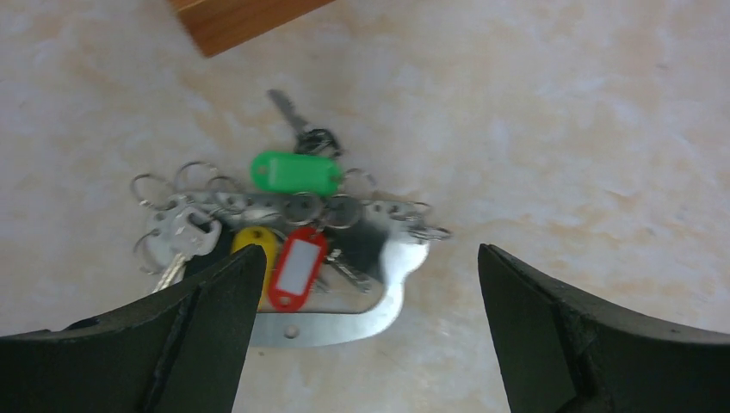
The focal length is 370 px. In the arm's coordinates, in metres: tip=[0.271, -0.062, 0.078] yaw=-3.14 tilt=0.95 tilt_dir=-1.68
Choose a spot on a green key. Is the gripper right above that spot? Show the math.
Green key: at (287, 172)
Where the gripper would land: (352, 247)
Gap right in the image ≈ -0.037 m
Gap up in the image ≈ 0.042 m
Image right, in the arm's axes = (cos(yaw), sin(yaw)) = (cos(-3.14), sin(-3.14)) = (-1.000, -0.002)
Image up, in the arm's axes = (-sin(yaw), cos(yaw)) = (0.002, -1.000)
Move = gap right × image right + gap up × image up = -0.037 × (-1.000, -0.002) + 0.042 × (0.002, -1.000) = (0.037, -0.042) m
New position = tip + move = (0.271, -0.062) + (0.037, -0.042) = (0.308, -0.104) m
Length of the move = √(0.037² + (-0.042)²) = 0.056 m
Lined up (within 0.02 m)? 0.056 ≥ 0.02, so no
